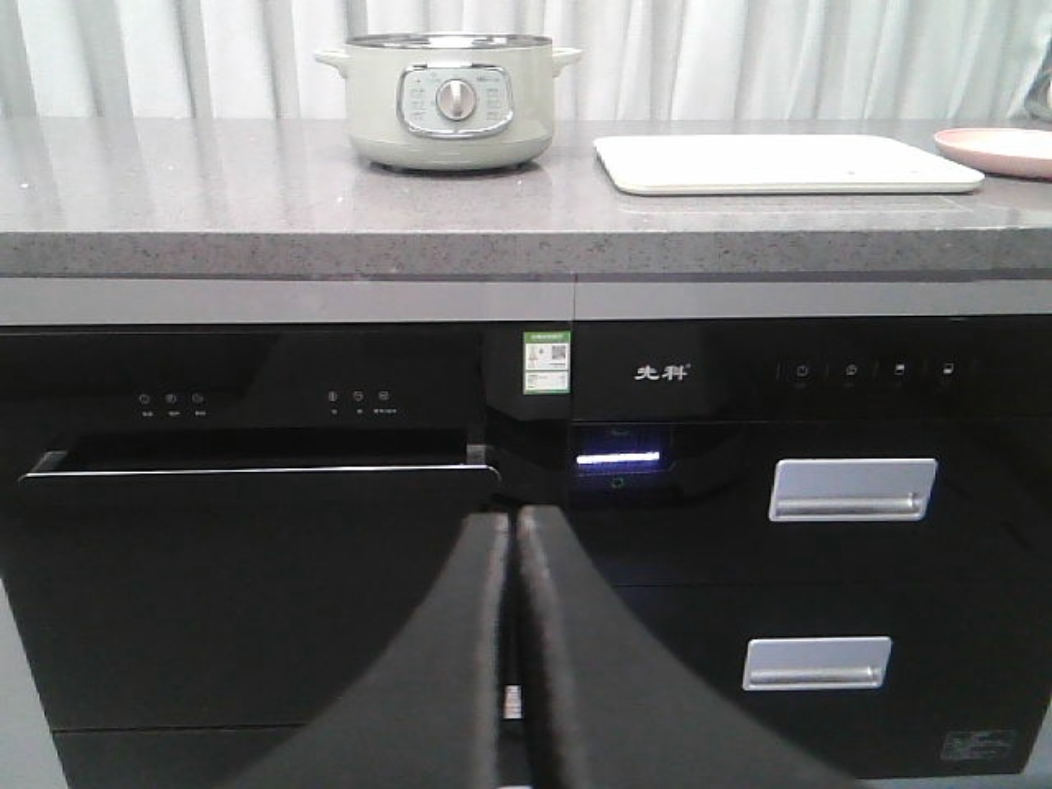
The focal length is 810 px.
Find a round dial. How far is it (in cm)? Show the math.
Pixel: (454, 97)
Endpoints: (442, 85), (471, 114)
Size in the image = √((471 − 442)² + (114 − 85)²) = 41 px
Physical size ≈ 4.1 cm
Distance = focal length × physical size / size in the image = 810 × 4.1 / 41 = 81.0 cm
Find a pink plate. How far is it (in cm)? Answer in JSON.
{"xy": [995, 155], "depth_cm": 88.5}
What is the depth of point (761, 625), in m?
0.916
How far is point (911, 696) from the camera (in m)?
0.969
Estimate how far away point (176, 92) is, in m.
1.272
